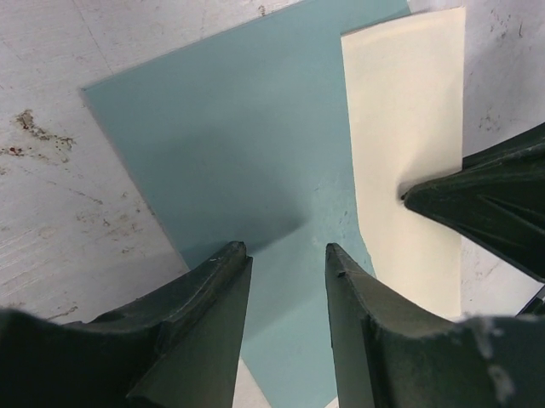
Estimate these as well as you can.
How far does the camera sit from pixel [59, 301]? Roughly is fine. 12 cm
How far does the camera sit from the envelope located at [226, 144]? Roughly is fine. 14 cm
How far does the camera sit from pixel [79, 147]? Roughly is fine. 11 cm
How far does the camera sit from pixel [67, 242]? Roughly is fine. 12 cm
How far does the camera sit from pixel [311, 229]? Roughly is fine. 17 cm
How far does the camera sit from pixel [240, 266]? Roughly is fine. 13 cm
